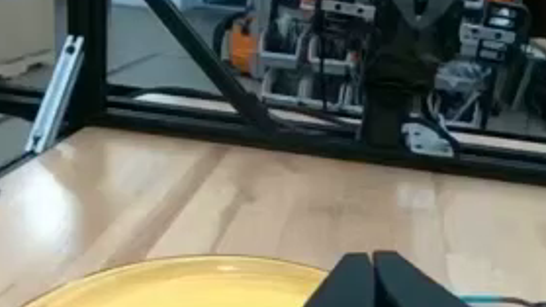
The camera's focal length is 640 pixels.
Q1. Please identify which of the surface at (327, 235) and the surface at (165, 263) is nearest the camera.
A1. the surface at (165, 263)

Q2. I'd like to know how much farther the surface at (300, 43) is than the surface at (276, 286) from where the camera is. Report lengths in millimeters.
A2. 1909 mm

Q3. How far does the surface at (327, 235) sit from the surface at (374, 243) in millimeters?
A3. 41 mm

